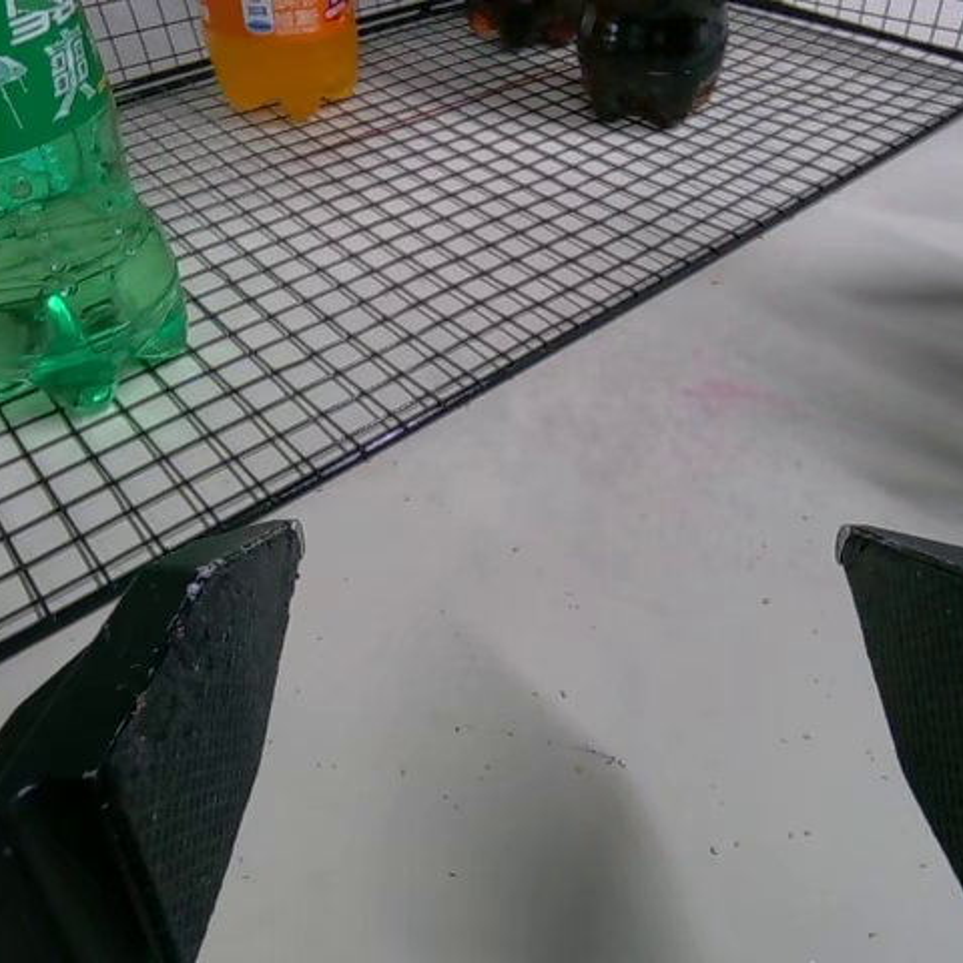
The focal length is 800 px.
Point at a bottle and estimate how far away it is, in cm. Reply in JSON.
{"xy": [279, 51], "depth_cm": 30.4}
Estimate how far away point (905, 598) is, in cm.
8.7
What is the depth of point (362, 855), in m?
0.129
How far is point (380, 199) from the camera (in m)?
0.285
